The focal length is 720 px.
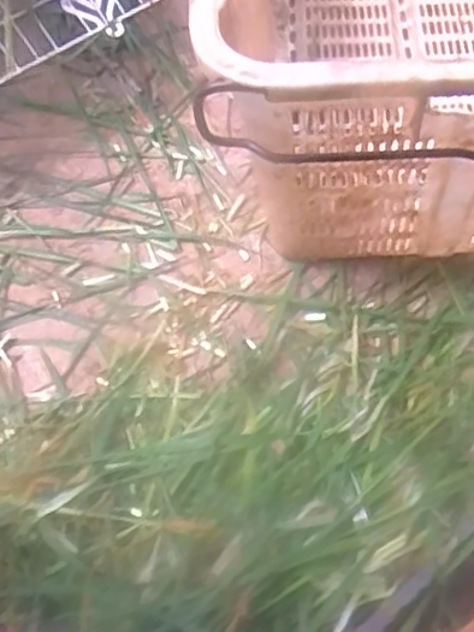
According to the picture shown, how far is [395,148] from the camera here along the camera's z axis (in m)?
0.637

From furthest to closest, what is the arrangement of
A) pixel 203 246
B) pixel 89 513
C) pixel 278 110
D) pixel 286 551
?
pixel 203 246 → pixel 89 513 → pixel 286 551 → pixel 278 110

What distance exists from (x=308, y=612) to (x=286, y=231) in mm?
400

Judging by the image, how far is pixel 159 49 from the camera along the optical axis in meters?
1.082

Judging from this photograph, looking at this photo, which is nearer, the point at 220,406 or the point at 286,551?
the point at 286,551

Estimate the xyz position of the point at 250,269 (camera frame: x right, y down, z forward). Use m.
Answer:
(0.020, -0.060, 0.904)

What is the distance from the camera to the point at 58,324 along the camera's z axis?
0.906 meters

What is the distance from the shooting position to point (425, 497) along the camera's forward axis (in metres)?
0.703

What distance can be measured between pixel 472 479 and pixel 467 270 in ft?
0.894

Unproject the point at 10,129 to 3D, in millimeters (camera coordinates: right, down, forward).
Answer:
(-312, -263, 1045)

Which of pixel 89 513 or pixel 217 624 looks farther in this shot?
pixel 89 513

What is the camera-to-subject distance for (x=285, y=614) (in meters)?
0.635

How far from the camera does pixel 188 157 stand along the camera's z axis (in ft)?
3.252

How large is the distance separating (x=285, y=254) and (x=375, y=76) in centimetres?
36.2

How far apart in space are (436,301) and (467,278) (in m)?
0.052

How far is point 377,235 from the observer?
0.832 m

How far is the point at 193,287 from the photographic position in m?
0.900

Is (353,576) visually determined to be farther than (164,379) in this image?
No

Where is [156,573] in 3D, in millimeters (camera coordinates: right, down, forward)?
(-69, 232, 688)

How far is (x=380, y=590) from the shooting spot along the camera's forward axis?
636 millimetres

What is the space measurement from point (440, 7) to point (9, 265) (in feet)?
2.405

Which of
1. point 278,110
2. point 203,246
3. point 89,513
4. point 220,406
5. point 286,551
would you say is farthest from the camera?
point 203,246

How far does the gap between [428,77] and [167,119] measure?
55.3 centimetres
